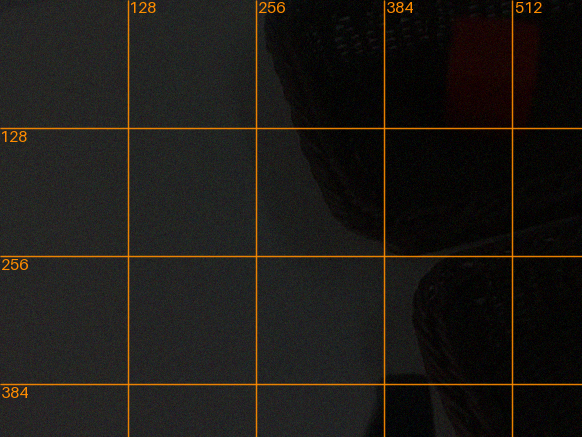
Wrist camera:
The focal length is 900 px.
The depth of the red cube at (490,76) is 49.8cm.
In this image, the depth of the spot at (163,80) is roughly 60.5cm.
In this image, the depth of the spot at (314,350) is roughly 48.9cm.
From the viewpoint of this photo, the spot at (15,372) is 49.2cm away.
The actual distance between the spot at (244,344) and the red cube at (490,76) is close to 20.1cm.
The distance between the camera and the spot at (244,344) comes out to 49.3cm.
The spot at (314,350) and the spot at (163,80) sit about 22.2cm from each other.
